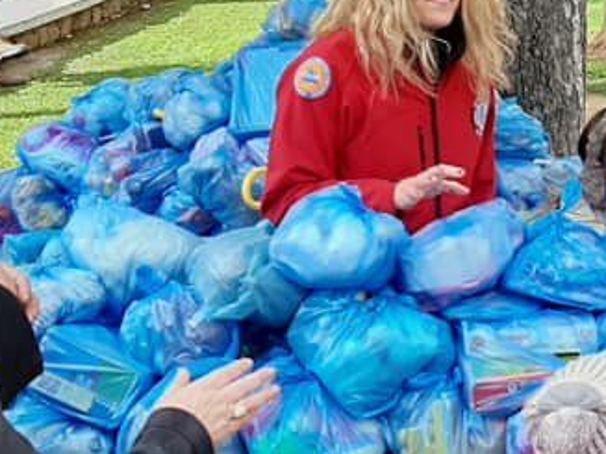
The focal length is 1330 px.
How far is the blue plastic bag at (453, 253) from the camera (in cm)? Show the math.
Edge pixels: (397, 282), (523, 231)
Physical size ≈ 25.4 cm
Apparent size = √((523 - 397)² + (282 - 231)²) = 136 px
Depth = focal length · physical size / apparent size = 1330 · 25.4 / 136 = 248.4 cm
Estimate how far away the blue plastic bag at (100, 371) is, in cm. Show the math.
Edge pixels: (42, 335), (131, 407)
Physical size ≈ 21.9 cm
Apparent size = √((131 - 42)² + (407 - 335)²) = 114 px
Depth = focal length · physical size / apparent size = 1330 · 21.9 / 114 = 255.5 cm
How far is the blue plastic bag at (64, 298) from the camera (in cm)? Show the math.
Edge pixels: (37, 300), (105, 290)
Physical size ≈ 14.0 cm
Apparent size = √((105 - 37)² + (300 - 290)²) = 69 px
Depth = focal length · physical size / apparent size = 1330 · 14.0 / 69 = 269.9 cm
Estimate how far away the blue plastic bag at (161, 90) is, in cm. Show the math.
Edge pixels: (178, 67), (135, 122)
Physical size ≈ 21.0 cm
Apparent size = √((178 - 135)² + (122 - 67)²) = 70 px
Depth = focal length · physical size / apparent size = 1330 · 21.0 / 70 = 399.0 cm
